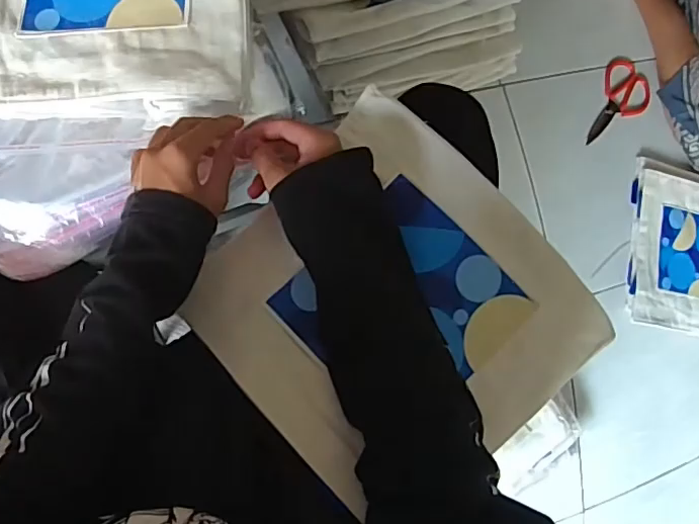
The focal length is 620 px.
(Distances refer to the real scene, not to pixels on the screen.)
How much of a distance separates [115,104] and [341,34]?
32.3 cm

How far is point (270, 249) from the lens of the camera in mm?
502

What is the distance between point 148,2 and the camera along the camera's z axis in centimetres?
48.5

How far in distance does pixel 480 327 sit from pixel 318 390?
0.133m

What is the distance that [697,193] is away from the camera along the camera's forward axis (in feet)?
3.530

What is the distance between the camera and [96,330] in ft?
1.283

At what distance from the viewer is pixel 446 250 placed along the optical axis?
1.620ft

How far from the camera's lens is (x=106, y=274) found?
0.404 metres

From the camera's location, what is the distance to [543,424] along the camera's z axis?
1.002 m

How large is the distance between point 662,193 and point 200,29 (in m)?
0.939

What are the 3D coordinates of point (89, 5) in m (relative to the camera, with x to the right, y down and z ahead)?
(-0.220, -0.231, 0.482)

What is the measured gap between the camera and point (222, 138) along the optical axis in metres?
0.484

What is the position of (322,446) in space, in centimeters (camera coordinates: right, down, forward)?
(-1.6, 13.3, 43.8)

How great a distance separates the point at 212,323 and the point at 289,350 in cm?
7.0

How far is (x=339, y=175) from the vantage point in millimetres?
468

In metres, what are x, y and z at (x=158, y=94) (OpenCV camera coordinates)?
(-0.153, -0.139, 0.481)
